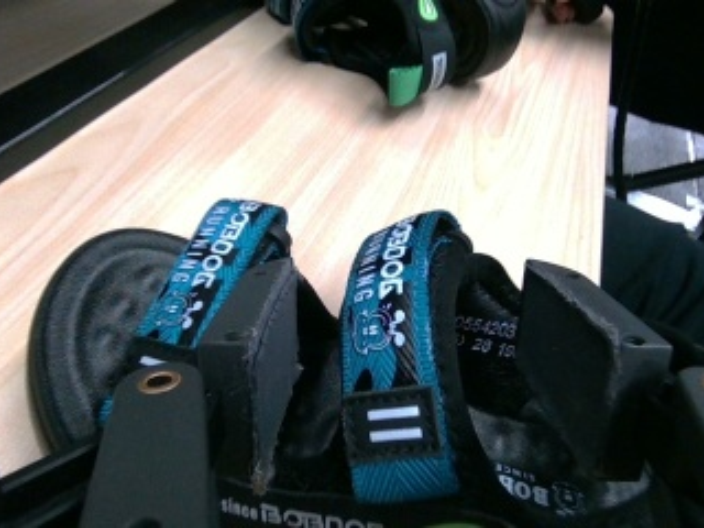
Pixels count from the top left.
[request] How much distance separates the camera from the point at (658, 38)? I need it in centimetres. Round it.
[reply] 125 centimetres
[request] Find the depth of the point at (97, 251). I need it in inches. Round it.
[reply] 7 inches
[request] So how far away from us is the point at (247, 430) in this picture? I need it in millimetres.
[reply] 72 millimetres
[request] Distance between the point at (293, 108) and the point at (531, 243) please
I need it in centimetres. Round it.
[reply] 15 centimetres
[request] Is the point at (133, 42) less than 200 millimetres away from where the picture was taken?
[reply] no
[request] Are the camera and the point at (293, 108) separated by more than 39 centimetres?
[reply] no
